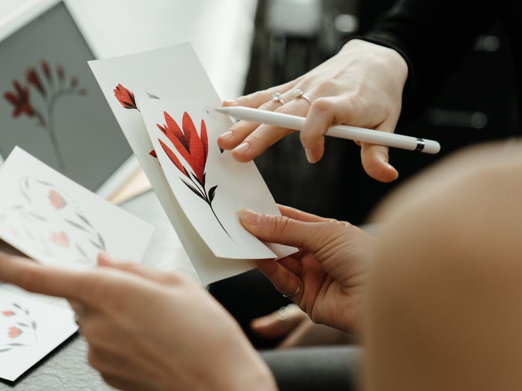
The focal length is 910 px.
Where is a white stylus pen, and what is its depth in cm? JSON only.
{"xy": [333, 130], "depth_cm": 68.0}
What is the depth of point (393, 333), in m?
0.41
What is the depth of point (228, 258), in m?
0.64
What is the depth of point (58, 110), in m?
0.80
